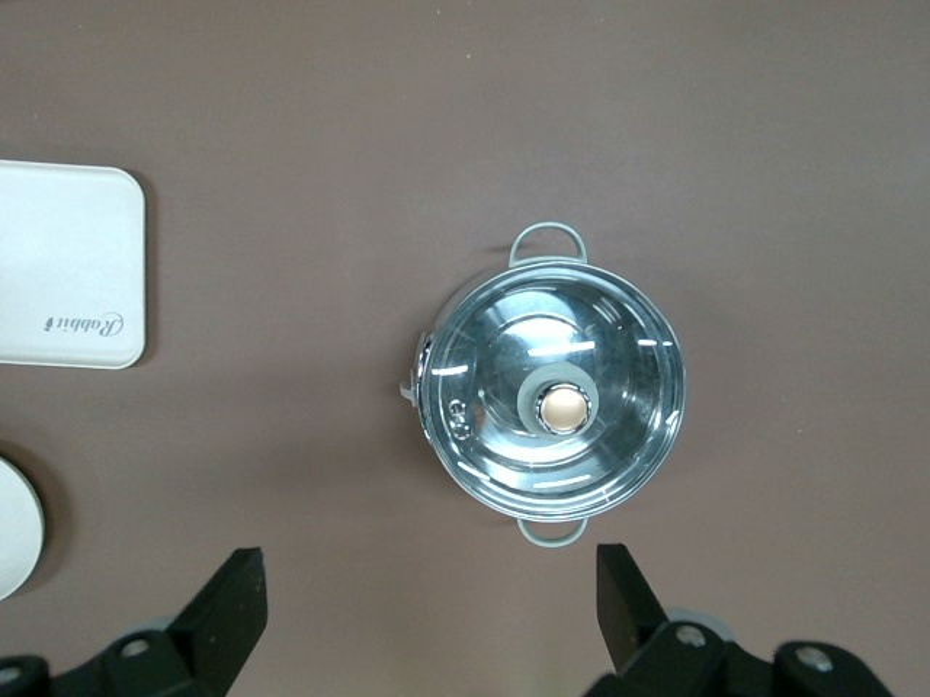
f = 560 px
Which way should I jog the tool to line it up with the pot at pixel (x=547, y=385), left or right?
right

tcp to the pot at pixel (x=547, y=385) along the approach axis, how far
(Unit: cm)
30.5 centimeters

